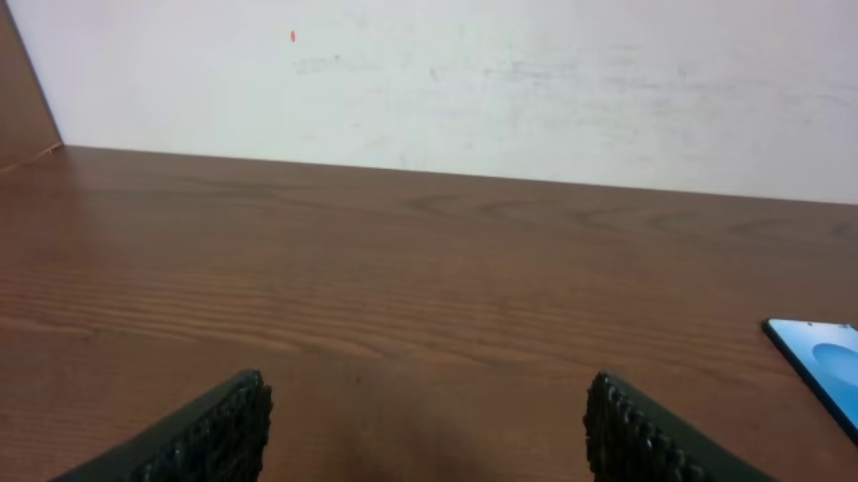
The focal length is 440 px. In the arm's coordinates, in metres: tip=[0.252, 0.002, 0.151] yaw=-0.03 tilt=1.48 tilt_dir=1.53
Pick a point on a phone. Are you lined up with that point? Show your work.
Phone: pixel (818, 346)
Going straight down, the gripper lands: below the picture
Gap right in the picture ≈ 0.322 m
Gap up in the picture ≈ 0.188 m
Picture right, in the arm's axes = (cos(yaw), sin(yaw)) = (cos(-0.03), sin(-0.03)) = (1.000, -0.030)
Picture up, in the arm's axes = (-sin(yaw), cos(yaw)) = (0.030, 1.000)
Move = gap right × picture right + gap up × picture up = 0.322 × (1.000, -0.030) + 0.188 × (0.030, 1.000) = (0.328, 0.178) m
Target = tip + move = (0.252, 0.002) + (0.328, 0.178) = (0.580, 0.180) m
Length of the move = √(0.328² + 0.178²) = 0.373 m
Lined up (within 0.02 m)? 0.373 ≥ 0.02, so no
